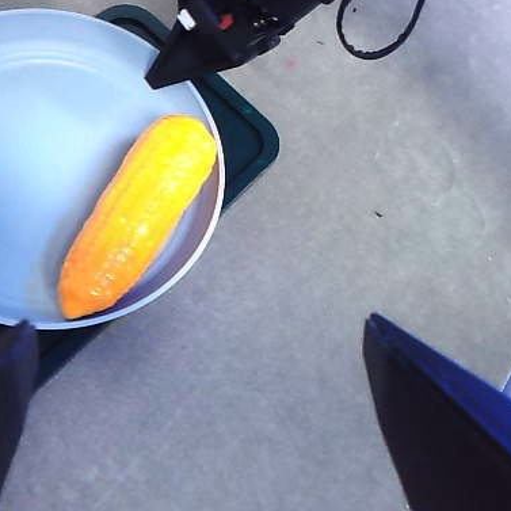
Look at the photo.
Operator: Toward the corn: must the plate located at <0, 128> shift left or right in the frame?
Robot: right
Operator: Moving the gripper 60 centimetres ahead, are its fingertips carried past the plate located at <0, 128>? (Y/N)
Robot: Y
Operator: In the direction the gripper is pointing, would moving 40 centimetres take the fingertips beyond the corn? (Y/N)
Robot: Y
